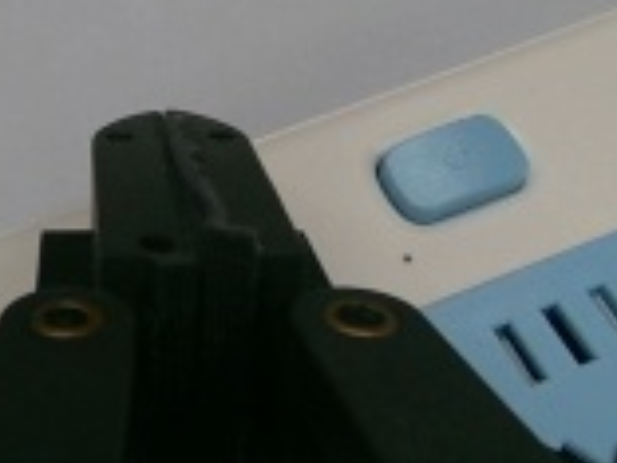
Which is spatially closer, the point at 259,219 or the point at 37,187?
the point at 259,219

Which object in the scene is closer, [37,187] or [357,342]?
[357,342]

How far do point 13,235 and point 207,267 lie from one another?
0.044 m

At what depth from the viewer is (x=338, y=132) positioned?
12.1 cm

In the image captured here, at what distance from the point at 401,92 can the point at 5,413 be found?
0.268 feet

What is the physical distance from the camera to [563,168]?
0.398ft

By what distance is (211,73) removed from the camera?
16.2 cm

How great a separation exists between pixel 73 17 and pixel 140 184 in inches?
3.54

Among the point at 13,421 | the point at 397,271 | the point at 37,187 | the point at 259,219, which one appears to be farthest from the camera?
the point at 37,187

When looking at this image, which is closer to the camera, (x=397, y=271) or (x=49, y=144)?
(x=397, y=271)

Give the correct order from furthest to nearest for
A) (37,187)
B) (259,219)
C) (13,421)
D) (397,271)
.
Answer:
(37,187) → (397,271) → (259,219) → (13,421)

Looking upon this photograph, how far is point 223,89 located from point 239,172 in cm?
7.1

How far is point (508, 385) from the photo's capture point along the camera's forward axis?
0.106m

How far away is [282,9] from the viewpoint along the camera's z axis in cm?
17.0

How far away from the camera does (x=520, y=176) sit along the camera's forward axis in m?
0.119

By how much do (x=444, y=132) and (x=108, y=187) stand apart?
0.164 ft

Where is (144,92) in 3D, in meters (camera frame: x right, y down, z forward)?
(-0.031, -0.026, 0.158)

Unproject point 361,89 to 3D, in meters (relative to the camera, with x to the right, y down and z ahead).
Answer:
(0.009, -0.026, 0.162)

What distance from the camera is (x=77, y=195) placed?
14.7cm

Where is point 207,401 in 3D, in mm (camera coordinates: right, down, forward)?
(-10, 16, 81)

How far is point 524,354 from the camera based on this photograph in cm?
10.9

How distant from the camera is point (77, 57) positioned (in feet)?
0.528
